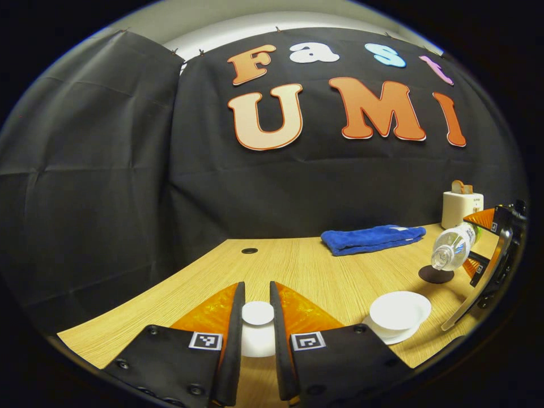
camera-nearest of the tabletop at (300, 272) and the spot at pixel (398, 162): tabletop at (300, 272)
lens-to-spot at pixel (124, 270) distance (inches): 16.1
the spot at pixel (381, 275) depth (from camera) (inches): 13.7
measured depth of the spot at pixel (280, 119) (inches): 26.3
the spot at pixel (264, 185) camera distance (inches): 28.3
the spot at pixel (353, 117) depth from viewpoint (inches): 22.7
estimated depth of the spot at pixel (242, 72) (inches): 26.9
